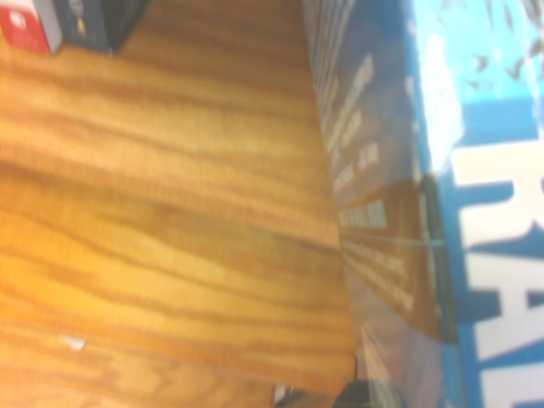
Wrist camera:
Which is closer: point <223, 312>, point <285, 184>? -> point <285, 184>
Point <177, 334> — depth (cm)? A rough figure will do. Just the number. -> 51
Point <36, 109> is how far from the camera (cm)? A rough figure will do. Just the number. -> 22
Tell which is farther away: point <313, 257> or point <244, 203>. -> point <313, 257>
What depth does the camera see point <250, 280> at (cm)? A rough figure will do. Just the number. -> 55
Let me check the distance from point <250, 280> to point <223, 312>. Measure in cm. A rough figure will do. Just the number. -> 4
Quick check: how far is point <177, 334> from point <244, 203> (cm)? A rough figure will do. Just the number. -> 33
